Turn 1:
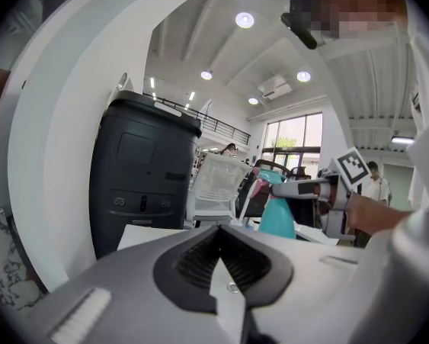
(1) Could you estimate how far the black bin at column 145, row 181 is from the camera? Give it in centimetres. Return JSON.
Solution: {"estimate_cm": 49.5}
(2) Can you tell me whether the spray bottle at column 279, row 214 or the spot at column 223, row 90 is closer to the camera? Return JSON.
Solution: {"estimate": "spray bottle at column 279, row 214"}
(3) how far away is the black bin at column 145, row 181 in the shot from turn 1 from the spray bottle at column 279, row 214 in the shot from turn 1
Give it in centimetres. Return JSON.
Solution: {"estimate_cm": 53.9}
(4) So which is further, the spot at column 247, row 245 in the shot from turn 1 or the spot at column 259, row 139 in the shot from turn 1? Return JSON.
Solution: {"estimate": "spot at column 259, row 139 in the shot from turn 1"}
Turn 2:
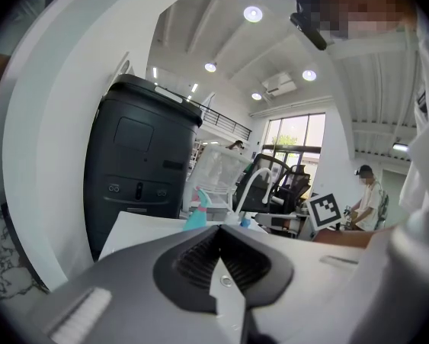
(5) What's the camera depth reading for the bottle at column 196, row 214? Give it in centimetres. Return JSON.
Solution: {"estimate_cm": 38.8}
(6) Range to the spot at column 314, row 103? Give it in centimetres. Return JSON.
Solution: {"estimate_cm": 336.6}
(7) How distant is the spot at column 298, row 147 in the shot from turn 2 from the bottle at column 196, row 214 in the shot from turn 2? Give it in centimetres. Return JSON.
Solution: {"estimate_cm": 566.8}
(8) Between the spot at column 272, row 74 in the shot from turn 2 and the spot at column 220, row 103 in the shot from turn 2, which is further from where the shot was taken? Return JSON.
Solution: {"estimate": "spot at column 220, row 103 in the shot from turn 2"}
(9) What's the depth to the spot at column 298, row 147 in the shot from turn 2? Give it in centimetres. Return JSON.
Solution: {"estimate_cm": 439.0}
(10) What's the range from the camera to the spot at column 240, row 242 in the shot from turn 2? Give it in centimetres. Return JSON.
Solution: {"estimate_cm": 7.9}
